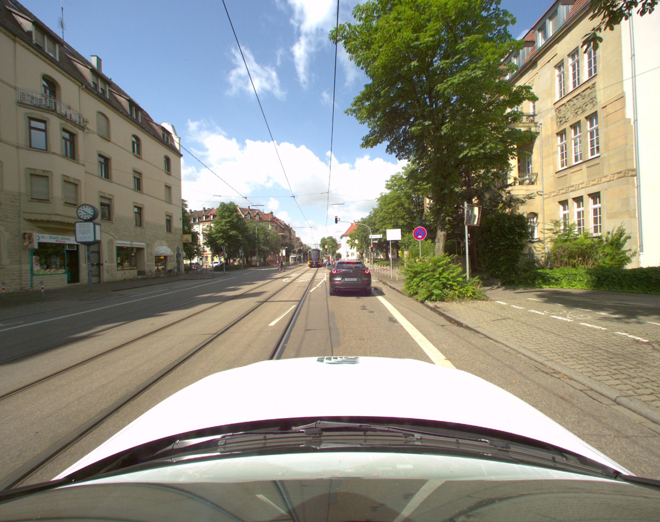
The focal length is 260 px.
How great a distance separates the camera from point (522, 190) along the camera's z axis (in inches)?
633

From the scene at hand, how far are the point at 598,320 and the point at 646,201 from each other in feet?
37.8

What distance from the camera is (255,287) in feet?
50.2

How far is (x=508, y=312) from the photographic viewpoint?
6742 millimetres

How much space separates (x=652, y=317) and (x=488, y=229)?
6530 mm

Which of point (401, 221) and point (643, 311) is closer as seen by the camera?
point (643, 311)

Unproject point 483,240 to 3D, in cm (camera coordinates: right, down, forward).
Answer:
(711, -95, 1185)

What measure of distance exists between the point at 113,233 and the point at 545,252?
3215cm

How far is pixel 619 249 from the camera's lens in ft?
39.1

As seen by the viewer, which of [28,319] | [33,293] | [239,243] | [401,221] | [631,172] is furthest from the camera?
[239,243]

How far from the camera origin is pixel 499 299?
839cm

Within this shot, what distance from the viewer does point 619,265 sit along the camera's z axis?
12006 mm

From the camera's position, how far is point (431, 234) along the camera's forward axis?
49.0ft

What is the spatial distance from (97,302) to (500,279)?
758 inches

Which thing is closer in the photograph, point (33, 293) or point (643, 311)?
point (643, 311)

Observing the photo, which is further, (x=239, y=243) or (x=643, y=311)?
(x=239, y=243)

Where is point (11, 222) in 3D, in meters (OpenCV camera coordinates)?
(-18.34, -2.21, 15.23)

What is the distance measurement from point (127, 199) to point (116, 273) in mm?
6889

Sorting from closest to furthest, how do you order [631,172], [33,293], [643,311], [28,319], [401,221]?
[643,311] → [28,319] → [631,172] → [33,293] → [401,221]

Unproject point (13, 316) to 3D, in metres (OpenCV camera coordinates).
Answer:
(-11.34, 1.96, 9.52)

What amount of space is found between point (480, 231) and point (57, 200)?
82.3ft

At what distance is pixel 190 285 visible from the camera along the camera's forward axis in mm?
21080

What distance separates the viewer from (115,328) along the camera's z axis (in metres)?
6.54
